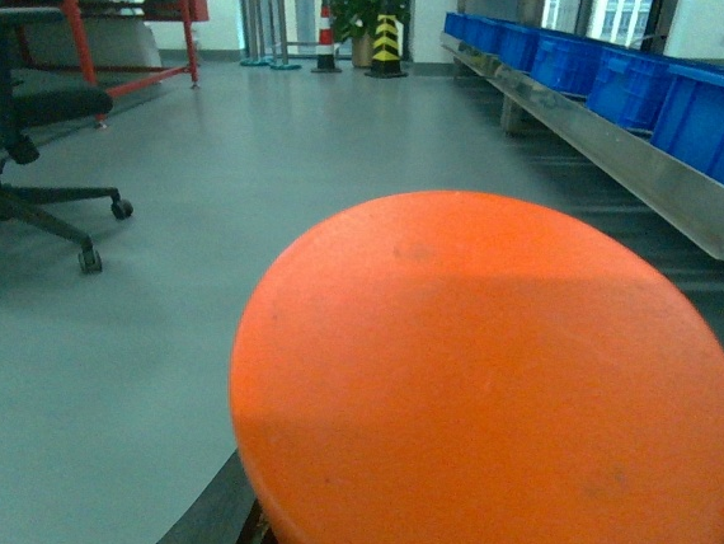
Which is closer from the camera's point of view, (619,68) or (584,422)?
(584,422)

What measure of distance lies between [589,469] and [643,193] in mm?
1147

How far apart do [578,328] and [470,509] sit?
0.03 meters

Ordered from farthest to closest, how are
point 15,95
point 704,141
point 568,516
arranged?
point 15,95, point 704,141, point 568,516

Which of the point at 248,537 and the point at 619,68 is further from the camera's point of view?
the point at 619,68

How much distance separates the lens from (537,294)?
8.1 cm

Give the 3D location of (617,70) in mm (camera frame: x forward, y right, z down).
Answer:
(1298, 646, -510)

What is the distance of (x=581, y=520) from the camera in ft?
0.20

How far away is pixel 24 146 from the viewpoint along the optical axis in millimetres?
1419

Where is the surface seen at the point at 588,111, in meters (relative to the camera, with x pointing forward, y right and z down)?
(1.332, 0.588, -0.418)

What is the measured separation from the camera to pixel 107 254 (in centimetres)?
144.6

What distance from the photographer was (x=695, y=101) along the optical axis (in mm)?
955

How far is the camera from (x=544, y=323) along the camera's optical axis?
0.08 metres

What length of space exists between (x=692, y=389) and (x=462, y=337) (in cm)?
3.3

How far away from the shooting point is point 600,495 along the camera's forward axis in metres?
0.06

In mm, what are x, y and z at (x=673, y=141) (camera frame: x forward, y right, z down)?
(1012, 620, -260)

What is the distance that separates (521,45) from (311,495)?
2254 mm

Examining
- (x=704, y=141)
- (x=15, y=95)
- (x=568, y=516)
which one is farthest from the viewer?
(x=15, y=95)

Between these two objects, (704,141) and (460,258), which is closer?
(460,258)

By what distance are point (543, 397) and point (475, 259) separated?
26mm

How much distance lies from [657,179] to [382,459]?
1115 mm

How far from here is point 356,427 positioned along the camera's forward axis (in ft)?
0.23

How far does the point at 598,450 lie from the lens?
0.215 feet
